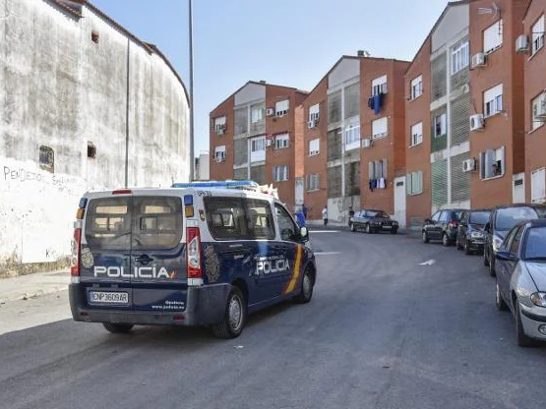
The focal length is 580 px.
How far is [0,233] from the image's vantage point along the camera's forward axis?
44.9 feet

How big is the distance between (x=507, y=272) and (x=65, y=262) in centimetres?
1247

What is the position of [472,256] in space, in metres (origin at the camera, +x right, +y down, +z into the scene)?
(6.33, 1.64, 18.58)

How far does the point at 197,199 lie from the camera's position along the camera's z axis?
6.88 metres

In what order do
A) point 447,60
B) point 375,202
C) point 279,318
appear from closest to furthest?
point 279,318 < point 447,60 < point 375,202

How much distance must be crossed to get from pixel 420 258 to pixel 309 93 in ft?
125

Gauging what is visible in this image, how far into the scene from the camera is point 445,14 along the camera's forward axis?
34.1 m

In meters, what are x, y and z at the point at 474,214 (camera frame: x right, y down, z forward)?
(6.68, 0.34, 19.40)

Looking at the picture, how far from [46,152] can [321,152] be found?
37886 millimetres

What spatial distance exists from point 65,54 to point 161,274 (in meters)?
11.6

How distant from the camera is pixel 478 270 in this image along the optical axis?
14567 millimetres

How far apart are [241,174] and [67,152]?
151ft

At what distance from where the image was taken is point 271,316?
8.91 m

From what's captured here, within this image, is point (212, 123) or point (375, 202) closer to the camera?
point (375, 202)

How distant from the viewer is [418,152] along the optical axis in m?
37.2

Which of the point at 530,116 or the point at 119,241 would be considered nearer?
the point at 119,241

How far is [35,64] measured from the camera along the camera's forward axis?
1498 centimetres

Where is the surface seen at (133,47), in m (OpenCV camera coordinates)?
(-4.87, -5.47, 20.23)

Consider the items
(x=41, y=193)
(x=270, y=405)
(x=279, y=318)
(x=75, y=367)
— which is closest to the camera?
(x=270, y=405)

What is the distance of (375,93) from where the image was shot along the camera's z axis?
43896 millimetres

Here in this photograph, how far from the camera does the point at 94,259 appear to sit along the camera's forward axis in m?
7.05

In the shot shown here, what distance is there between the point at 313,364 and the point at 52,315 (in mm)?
5309

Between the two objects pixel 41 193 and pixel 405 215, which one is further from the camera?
pixel 405 215
